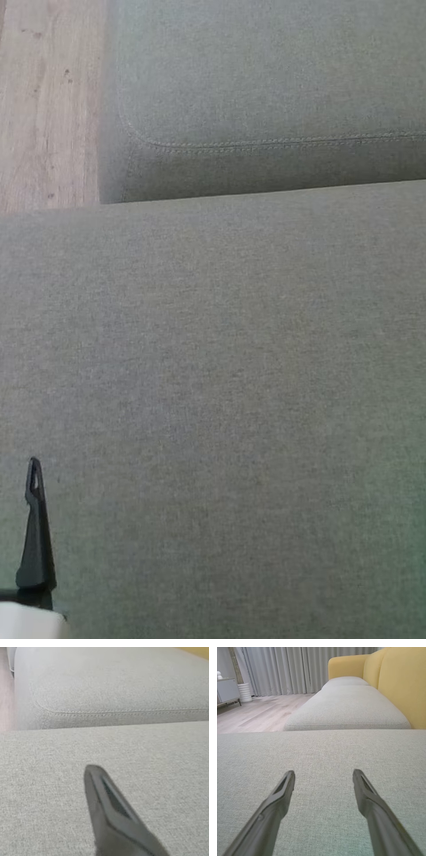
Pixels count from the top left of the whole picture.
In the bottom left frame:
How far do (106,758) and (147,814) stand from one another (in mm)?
98

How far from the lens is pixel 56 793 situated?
293 millimetres

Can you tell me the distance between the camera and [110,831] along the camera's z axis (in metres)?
0.084

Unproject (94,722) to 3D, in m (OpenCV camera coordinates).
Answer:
(-0.021, -0.055, 0.642)

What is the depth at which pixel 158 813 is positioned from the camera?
0.284m

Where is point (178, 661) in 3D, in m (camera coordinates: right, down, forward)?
(0.190, -0.239, 0.945)

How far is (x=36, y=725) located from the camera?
64.9 centimetres

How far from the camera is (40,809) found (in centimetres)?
27.1

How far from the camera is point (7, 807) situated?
268mm

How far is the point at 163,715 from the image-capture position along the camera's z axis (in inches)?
26.66

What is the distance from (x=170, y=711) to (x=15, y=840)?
0.503 metres

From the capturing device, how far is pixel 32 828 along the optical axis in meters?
0.249

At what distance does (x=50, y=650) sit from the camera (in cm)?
106.2

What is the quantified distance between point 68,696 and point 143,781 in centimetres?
38.7

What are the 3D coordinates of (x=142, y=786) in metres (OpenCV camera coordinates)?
(0.032, 0.032, 0.316)
